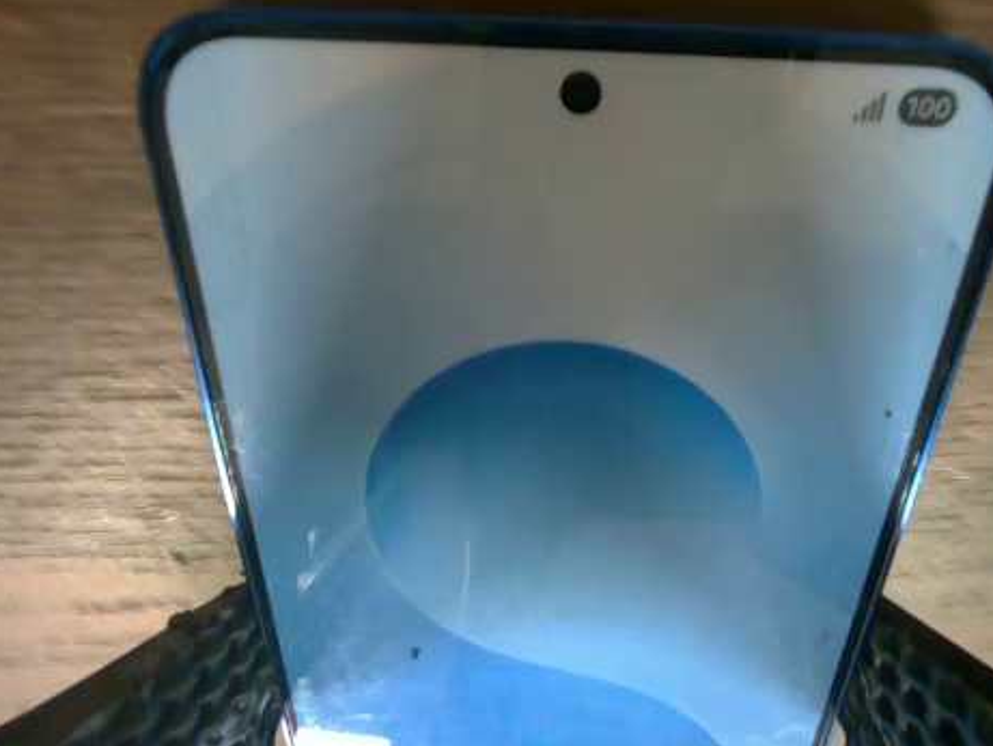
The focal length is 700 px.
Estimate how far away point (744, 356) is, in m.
0.066
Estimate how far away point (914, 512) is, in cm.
9.1
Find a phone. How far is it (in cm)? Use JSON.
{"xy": [580, 255], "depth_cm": 6.2}
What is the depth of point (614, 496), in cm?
7.4
